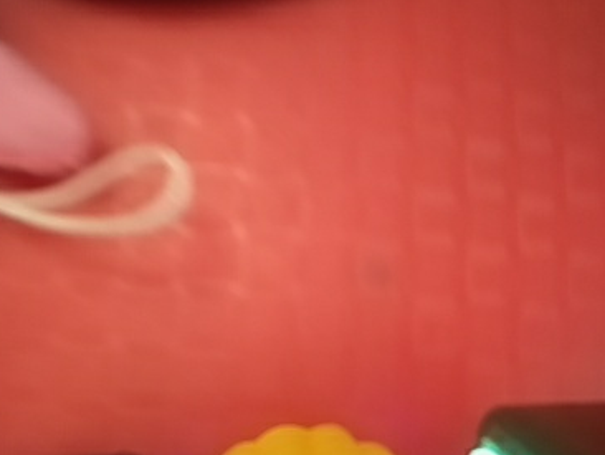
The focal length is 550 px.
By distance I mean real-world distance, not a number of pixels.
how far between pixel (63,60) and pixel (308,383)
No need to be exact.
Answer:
About 6 cm apart.
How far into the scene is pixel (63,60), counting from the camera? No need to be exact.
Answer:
Estimated at 9 cm.
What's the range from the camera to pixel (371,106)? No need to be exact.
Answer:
About 9 cm from the camera.
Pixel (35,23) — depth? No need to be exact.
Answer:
9 cm or so.
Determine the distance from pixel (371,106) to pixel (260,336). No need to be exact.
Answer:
They're about 4 cm apart.
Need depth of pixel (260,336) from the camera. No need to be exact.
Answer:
Looks like 8 cm.
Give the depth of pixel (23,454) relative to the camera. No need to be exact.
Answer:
I'd say 7 cm.
